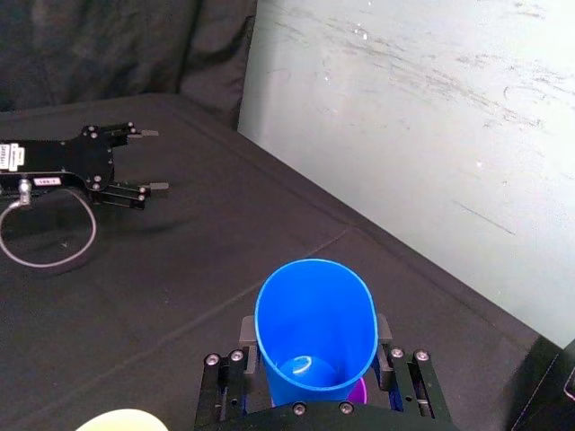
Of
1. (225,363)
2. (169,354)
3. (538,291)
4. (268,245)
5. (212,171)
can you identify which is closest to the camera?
(225,363)

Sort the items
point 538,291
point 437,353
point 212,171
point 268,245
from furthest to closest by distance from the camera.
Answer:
point 538,291 > point 212,171 > point 268,245 > point 437,353

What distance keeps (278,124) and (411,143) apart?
431 mm

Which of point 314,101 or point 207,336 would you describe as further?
point 314,101

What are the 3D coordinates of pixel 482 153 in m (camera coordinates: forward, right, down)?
(0.622, 0.339, -0.119)

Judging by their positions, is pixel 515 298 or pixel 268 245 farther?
pixel 515 298

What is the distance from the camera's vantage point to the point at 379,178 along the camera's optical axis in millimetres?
811

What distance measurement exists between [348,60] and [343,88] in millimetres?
60

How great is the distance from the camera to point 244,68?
86.3 centimetres

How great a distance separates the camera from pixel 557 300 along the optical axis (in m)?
0.603

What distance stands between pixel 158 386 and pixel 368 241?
310 mm

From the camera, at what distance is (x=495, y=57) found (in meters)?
0.561

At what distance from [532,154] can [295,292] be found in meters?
0.562

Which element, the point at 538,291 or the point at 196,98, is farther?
the point at 196,98

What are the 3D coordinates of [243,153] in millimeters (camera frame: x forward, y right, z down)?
(638, -85, -121)

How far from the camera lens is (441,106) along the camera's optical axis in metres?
0.652

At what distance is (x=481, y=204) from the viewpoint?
652 millimetres

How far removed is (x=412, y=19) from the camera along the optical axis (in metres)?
0.642

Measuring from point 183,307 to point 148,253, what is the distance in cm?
9.2

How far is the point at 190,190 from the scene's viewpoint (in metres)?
0.527

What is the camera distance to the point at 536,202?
581 mm

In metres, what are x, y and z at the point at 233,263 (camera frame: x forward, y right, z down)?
(0.422, -0.069, 0.050)
